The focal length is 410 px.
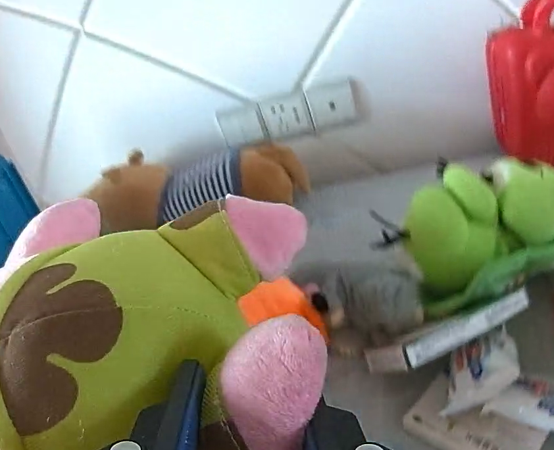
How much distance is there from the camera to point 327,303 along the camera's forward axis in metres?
0.395

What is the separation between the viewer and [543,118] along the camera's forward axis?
0.511 m

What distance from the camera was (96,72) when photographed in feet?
2.244

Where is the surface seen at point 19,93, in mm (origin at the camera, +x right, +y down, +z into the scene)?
(-533, -296, 697)

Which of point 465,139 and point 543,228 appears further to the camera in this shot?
point 465,139

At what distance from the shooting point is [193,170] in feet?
2.194

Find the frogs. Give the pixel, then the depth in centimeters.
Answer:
(486, 215), 36.7 centimeters

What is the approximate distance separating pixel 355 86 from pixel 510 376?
559 mm

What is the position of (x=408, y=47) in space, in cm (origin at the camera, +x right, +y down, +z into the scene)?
(23.2, -31.4, 63.6)

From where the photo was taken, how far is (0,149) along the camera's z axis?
0.764 m

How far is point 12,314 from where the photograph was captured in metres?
0.106

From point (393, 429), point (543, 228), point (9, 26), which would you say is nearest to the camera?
point (393, 429)

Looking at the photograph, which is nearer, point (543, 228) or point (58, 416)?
point (58, 416)

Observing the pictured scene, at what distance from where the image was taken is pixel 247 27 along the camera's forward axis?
0.641 meters

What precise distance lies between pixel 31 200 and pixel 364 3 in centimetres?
60.3

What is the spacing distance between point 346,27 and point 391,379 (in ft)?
1.822

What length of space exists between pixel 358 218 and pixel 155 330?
0.532 meters

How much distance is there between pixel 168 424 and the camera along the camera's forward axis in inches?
3.19
